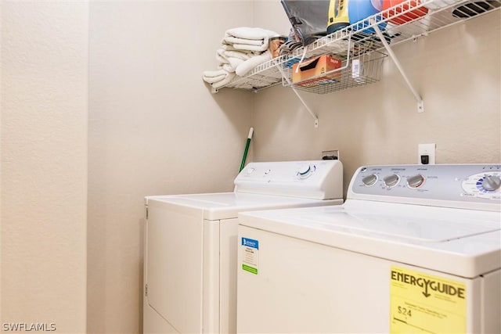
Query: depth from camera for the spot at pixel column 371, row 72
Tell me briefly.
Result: I'd estimate 1.79 m.
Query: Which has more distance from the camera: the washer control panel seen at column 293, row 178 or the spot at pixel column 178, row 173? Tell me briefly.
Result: The spot at pixel column 178, row 173.
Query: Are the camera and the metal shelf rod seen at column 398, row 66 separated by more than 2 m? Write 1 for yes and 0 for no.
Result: 0
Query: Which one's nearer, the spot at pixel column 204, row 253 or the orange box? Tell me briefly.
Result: The nearer one is the spot at pixel column 204, row 253.
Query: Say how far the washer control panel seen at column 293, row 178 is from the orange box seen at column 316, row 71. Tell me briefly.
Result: I get 0.47 m.
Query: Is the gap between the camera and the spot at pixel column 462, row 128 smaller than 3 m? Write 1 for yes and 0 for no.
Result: 1
